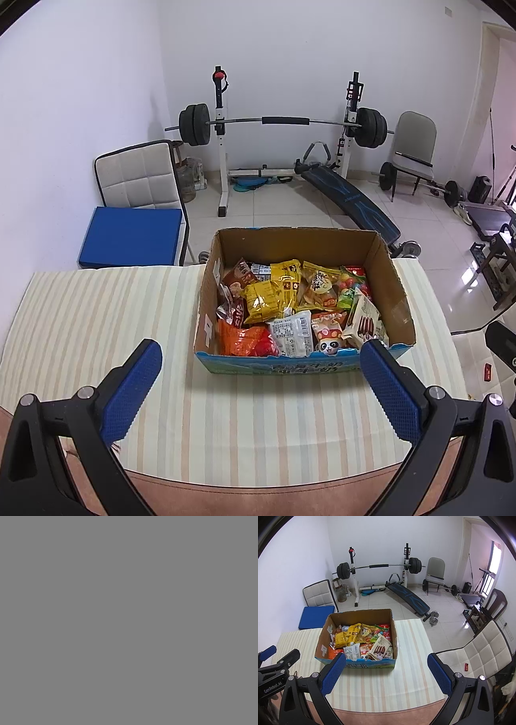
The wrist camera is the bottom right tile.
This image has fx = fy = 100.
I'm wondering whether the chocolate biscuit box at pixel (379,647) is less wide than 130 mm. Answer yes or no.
Yes.
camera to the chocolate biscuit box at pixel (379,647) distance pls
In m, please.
0.392 m.
